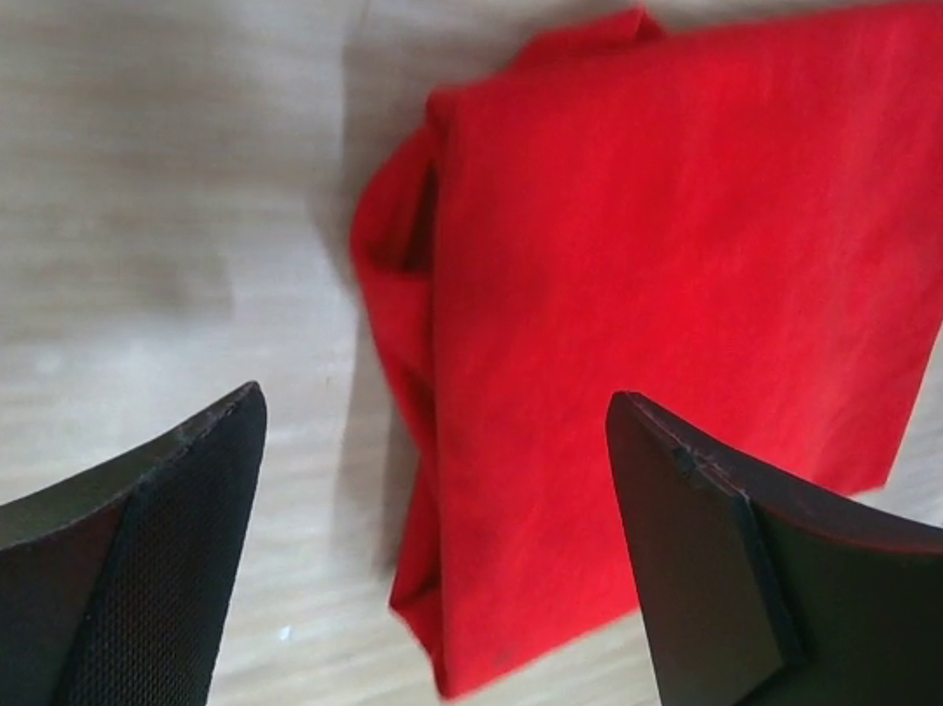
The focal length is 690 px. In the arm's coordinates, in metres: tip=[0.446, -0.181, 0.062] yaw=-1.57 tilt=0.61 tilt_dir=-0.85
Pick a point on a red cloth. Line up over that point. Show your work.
Red cloth: pixel (717, 222)
Where the gripper would land: (386, 336)
Gap right in the picture ≈ 0.096 m
Gap up in the picture ≈ 0.019 m
Picture right, in the arm's axes = (cos(yaw), sin(yaw)) = (cos(-1.57), sin(-1.57)) = (0.001, -1.000)
Picture up, in the arm's axes = (-sin(yaw), cos(yaw)) = (1.000, 0.001)
Move = gap right · picture right + gap up · picture up = 0.096 · (0.001, -1.000) + 0.019 · (1.000, 0.001) = (0.019, -0.096) m
New position = tip + move = (0.446, -0.181) + (0.019, -0.096) = (0.465, -0.277) m
Length of the move = √(0.019² + (-0.096)²) = 0.098 m
Already lined up (within 0.02 m)? 0.098 ≥ 0.02, so no
